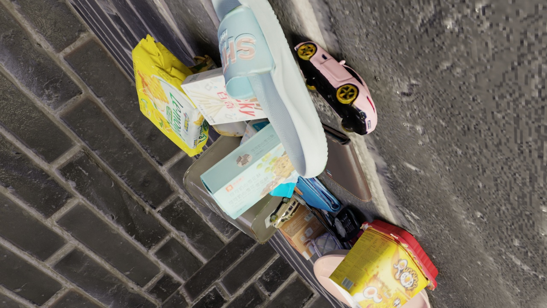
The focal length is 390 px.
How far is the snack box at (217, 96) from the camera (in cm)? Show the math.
Opposite edges: (181, 85), (266, 117)
Real size ~ 13.5 cm
Size in pixels = sqrt((266 - 181)**2 + (117 - 85)**2) = 91 px
Distance = focal length * real size / size in pixels = 390 * 13.5 / 91 = 57.9 cm
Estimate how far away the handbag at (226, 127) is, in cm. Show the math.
Opposite edges: (193, 57), (235, 136)
Real size ~ 16.9 cm
Size in pixels = sqrt((235 - 193)**2 + (136 - 57)**2) = 89 px
Distance = focal length * real size / size in pixels = 390 * 16.9 / 89 = 74.1 cm
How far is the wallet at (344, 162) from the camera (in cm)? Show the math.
Opposite edges: (327, 124), (355, 197)
Real size ~ 11.2 cm
Size in pixels = sqrt((355 - 327)**2 + (197 - 124)**2) = 78 px
Distance = focal length * real size / size in pixels = 390 * 11.2 / 78 = 56.0 cm
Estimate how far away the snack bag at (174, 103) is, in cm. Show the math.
Opposite edges: (132, 56), (208, 130)
Real size ~ 20.2 cm
Size in pixels = sqrt((208 - 132)**2 + (130 - 56)**2) = 106 px
Distance = focal length * real size / size in pixels = 390 * 20.2 / 106 = 74.3 cm
